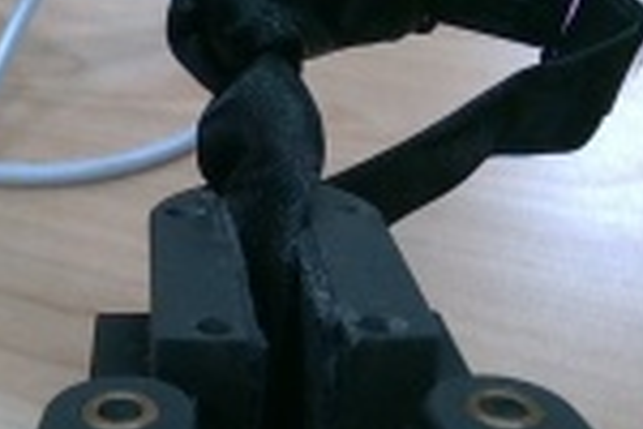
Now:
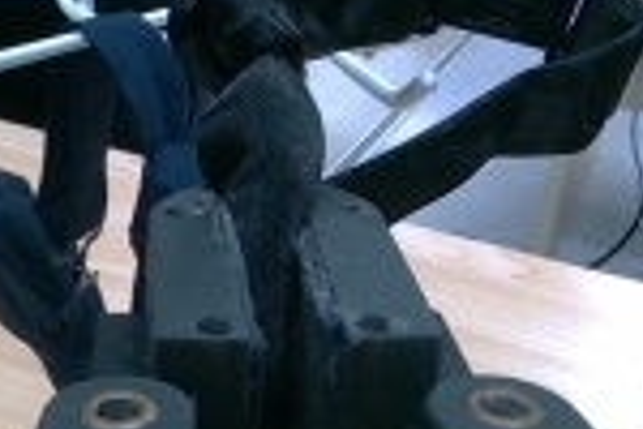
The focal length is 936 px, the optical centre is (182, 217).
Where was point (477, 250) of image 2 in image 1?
out of view
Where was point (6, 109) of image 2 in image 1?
out of view
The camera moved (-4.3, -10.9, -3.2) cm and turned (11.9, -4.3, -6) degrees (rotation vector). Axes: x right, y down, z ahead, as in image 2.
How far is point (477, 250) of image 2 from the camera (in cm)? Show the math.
In image 1: out of view, so can't triangulate
Depth by eye ≈ 50.6 cm
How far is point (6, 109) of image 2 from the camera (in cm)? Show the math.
In image 1: out of view, so can't triangulate
Depth by eye ≈ 164.2 cm
